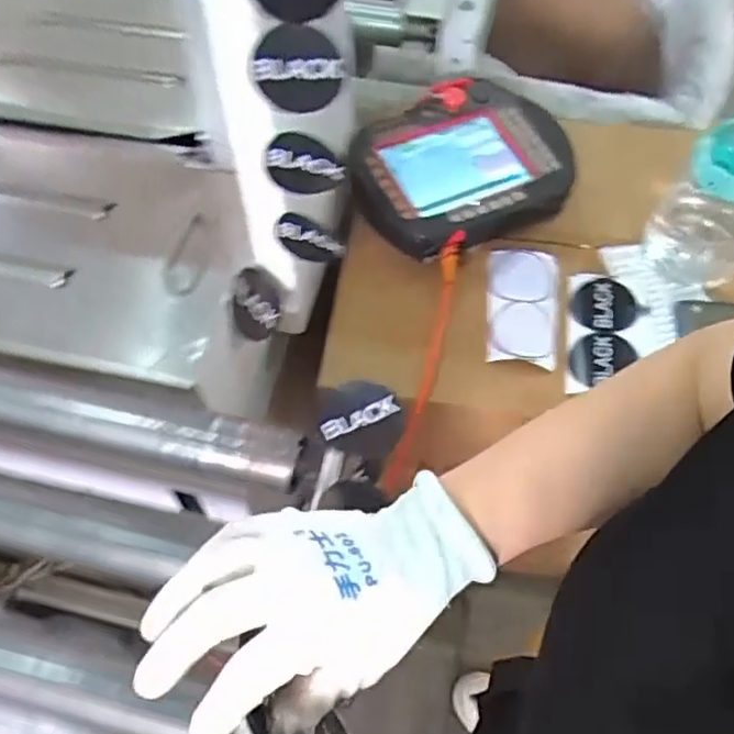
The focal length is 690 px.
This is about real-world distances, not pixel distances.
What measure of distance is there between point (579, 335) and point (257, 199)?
1.364 ft

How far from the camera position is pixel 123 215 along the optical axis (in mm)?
775

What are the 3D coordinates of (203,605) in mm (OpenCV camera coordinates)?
(-73, 108, 309)

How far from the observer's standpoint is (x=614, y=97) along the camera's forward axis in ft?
3.849

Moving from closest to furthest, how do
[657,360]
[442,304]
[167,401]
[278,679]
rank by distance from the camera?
[278,679] → [657,360] → [167,401] → [442,304]

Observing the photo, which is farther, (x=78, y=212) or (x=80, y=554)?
(x=78, y=212)

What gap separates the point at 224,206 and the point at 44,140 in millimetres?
277

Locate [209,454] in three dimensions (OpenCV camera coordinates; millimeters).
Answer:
(-143, 80, 626)

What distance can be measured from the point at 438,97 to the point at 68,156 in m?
0.484

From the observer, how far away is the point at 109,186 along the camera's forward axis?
787 millimetres

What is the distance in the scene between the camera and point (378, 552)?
1.054 ft

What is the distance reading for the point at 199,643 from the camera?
12.04 inches

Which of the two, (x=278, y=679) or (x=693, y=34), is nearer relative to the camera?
(x=278, y=679)

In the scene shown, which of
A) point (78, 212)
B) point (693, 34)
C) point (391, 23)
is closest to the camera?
point (78, 212)

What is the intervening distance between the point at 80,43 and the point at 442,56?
0.540m

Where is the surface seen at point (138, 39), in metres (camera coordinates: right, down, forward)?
(-0.314, -0.452, 0.954)

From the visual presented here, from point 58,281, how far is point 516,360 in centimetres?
51.4

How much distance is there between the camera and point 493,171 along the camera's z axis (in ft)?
3.011

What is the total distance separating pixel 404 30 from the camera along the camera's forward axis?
1040 mm

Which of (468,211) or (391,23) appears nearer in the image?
(468,211)

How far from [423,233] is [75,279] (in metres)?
0.409

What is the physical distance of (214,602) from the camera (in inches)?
12.15

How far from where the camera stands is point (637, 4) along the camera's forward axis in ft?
4.755
